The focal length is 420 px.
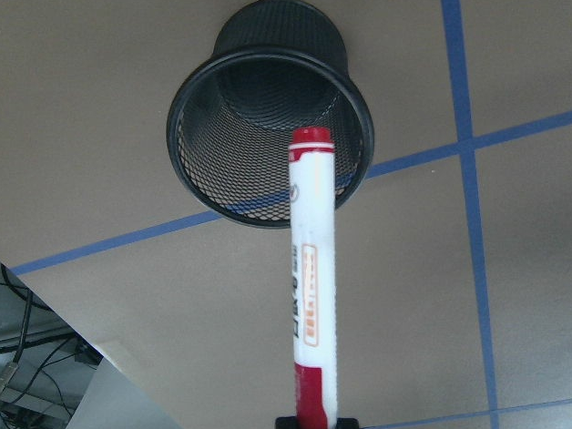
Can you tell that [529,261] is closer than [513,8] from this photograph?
No

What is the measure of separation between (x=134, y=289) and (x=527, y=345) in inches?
15.97

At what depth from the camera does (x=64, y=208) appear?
342mm

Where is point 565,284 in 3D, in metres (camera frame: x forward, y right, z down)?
(0.380, 0.252, 0.063)

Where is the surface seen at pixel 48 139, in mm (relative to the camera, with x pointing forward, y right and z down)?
(301, -169, -53)

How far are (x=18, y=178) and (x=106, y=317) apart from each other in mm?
174

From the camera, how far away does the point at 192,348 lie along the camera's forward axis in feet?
1.534

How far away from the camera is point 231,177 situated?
9.26 inches

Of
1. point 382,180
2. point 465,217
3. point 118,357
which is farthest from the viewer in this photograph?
point 118,357

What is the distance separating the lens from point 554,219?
1.085 ft

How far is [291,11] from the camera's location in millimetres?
225

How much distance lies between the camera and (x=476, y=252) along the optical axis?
0.356 metres

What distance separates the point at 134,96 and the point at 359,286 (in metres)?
0.247

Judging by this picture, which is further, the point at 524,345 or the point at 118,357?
the point at 118,357

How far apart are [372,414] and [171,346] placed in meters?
0.283

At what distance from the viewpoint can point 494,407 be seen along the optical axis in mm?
536

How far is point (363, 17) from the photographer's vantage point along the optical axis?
24.1 cm

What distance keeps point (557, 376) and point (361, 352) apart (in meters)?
0.235

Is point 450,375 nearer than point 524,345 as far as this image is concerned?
No

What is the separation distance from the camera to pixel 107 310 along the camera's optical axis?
0.427m

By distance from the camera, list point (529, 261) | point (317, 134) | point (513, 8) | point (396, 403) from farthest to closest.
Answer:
point (396, 403), point (529, 261), point (513, 8), point (317, 134)

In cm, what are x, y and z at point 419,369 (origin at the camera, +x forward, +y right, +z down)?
(47.8, 15.1, 17.5)

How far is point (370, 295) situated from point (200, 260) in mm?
160
